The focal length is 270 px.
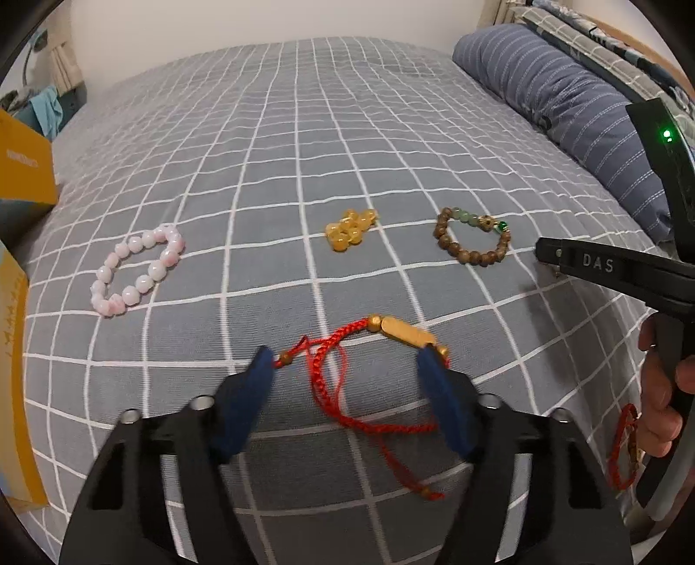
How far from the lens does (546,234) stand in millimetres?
185

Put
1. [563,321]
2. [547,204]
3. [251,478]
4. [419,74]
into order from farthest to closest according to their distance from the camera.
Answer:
[419,74]
[547,204]
[563,321]
[251,478]

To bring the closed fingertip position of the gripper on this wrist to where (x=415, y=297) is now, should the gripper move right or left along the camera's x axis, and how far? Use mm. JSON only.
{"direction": "right", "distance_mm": 37}

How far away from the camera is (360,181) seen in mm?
203

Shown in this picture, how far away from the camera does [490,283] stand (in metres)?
0.150

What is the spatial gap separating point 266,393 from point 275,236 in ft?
0.321

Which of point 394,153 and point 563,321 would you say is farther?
point 394,153

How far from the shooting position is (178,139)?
0.263 meters

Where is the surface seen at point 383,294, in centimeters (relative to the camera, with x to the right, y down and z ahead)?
(2.0, 0.5, 13.9)

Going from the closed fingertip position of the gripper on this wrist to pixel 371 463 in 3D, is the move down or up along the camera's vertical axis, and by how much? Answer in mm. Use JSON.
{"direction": "down", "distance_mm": 39}

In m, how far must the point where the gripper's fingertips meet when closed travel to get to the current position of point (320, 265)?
0.051

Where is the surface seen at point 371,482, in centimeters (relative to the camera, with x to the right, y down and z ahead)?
(1.1, 8.1, 8.8)

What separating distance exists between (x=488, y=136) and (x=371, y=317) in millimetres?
383

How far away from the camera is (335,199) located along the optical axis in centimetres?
18.7

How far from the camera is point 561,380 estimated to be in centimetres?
11.4

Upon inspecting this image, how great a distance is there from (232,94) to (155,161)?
0.269 meters

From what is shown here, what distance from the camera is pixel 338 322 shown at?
12.7cm

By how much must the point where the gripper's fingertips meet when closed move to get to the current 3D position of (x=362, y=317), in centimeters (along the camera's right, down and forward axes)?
(0.9, -1.9, -0.1)

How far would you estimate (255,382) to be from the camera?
87mm

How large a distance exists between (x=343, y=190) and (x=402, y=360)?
0.134 meters

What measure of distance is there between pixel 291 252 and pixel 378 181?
10.2cm

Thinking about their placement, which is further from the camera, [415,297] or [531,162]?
[531,162]

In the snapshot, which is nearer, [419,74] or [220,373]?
[220,373]

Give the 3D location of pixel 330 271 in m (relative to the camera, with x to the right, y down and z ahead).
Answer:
(-0.008, -0.008, 0.146)

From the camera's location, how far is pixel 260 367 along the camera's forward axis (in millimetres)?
93

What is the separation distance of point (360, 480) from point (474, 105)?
665 millimetres

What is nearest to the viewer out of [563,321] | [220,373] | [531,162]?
[220,373]
